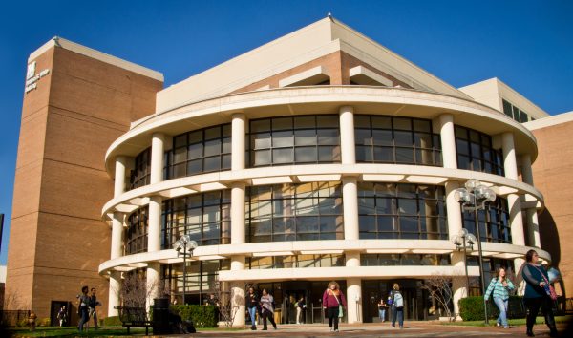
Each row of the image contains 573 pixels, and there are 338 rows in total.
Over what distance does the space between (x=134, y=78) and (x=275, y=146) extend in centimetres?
2474

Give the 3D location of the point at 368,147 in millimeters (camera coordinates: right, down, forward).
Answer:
(5027, -1323, 37812)

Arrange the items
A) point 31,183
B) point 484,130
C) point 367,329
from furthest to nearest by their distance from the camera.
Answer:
point 31,183 > point 484,130 > point 367,329

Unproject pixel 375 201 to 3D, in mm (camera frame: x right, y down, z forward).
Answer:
(5302, 1957, 36469)

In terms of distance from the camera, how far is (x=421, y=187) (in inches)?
1487

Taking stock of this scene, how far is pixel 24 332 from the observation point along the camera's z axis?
68.9 feet

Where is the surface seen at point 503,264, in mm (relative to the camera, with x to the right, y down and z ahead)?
(14273, 6305, 40344)

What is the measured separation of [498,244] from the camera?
36.8 metres

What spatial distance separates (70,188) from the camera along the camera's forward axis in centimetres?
5047

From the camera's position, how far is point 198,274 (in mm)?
38844

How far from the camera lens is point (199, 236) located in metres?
39.0

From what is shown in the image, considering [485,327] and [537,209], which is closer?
[485,327]

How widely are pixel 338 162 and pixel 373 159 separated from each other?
7.25ft

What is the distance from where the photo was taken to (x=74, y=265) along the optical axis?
4947 cm

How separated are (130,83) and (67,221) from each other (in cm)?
1457

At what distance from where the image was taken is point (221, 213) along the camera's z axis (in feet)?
126

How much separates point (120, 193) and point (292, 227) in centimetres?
1634

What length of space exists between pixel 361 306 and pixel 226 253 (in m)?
8.08

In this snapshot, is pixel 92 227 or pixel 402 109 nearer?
pixel 402 109

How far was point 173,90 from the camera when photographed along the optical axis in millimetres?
56562

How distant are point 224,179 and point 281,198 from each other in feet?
11.9

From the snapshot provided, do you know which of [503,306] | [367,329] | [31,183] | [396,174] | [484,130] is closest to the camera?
[503,306]

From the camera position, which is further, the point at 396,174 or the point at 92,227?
the point at 92,227
